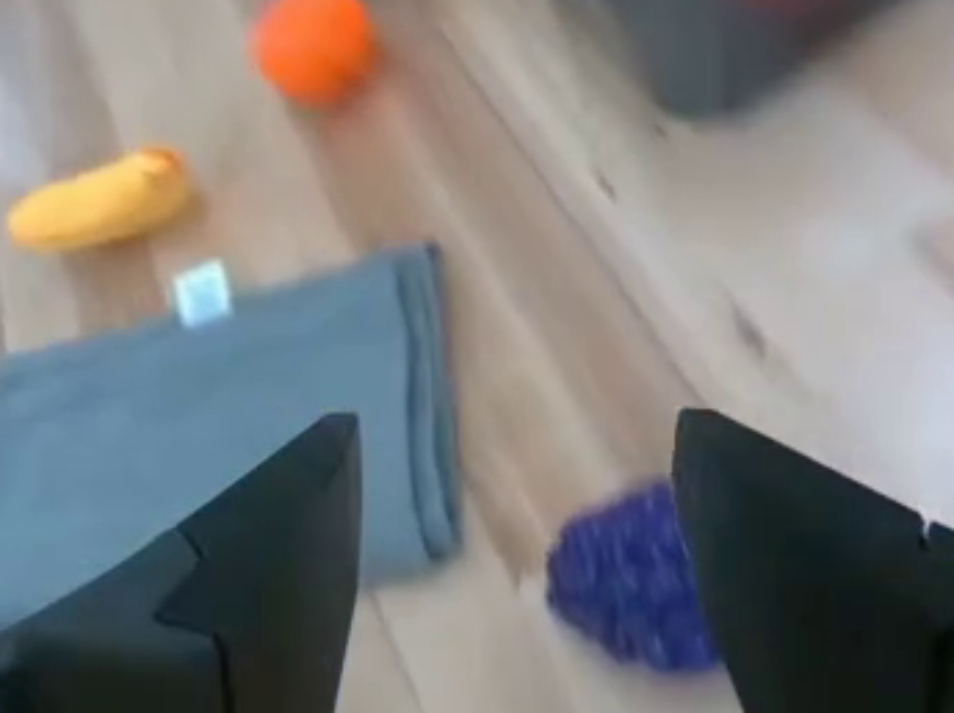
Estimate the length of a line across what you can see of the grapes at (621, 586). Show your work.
Real span ≈ 4.1 cm
Endpoints: (598, 506), (645, 668)
Apparent span = √((645 − 598)² + (668 − 506)²) = 169 px
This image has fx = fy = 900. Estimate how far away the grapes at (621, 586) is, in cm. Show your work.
Depth = focal length × real span / apparent span = 900 × 4.1 / 169 = 21.8 cm
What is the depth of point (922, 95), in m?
0.282
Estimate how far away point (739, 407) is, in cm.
26.8
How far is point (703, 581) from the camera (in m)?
0.096
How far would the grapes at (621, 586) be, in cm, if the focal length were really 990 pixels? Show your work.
Depth = focal length × real span / apparent span = 990 × 4.1 / 169 = 24.0 cm
